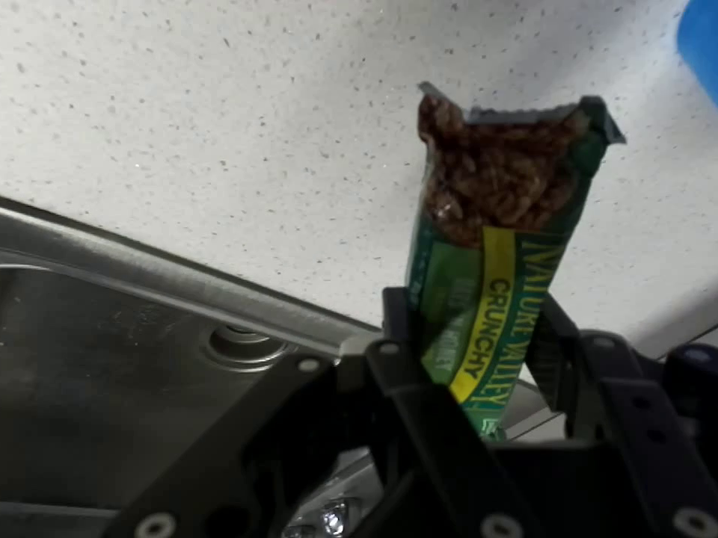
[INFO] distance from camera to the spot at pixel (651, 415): 92 mm
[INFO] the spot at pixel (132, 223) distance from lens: 304 mm
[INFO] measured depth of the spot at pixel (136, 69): 239 mm
